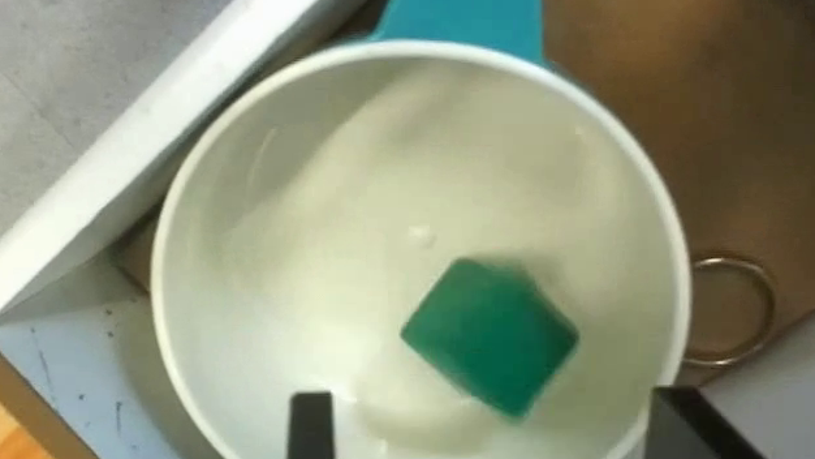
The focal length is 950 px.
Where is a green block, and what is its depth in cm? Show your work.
Position in the image: (494, 335)
Opposite edges: (434, 287), (552, 376)
Span in the image = sqrt((552 - 434)^2 + (376 - 287)^2) = 148 px
Real span: about 4.1 cm
Depth = focal length * real span / span in the image = 950 * 4.1 / 148 = 26.3 cm
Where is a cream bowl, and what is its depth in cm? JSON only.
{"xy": [242, 214], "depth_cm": 25.9}
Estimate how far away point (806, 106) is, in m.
0.248
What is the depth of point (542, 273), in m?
0.263
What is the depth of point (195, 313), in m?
0.253
